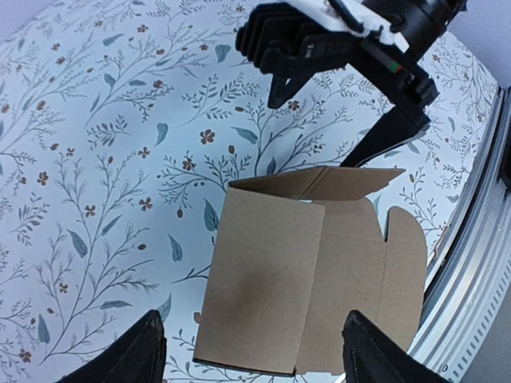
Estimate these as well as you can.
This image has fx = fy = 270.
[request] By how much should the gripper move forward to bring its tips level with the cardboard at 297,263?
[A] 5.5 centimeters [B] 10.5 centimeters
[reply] A
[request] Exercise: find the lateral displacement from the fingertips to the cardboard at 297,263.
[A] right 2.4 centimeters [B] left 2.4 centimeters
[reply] A
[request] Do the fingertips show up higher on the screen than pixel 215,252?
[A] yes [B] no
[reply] B
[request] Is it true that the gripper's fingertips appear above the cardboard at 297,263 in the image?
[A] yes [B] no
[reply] B
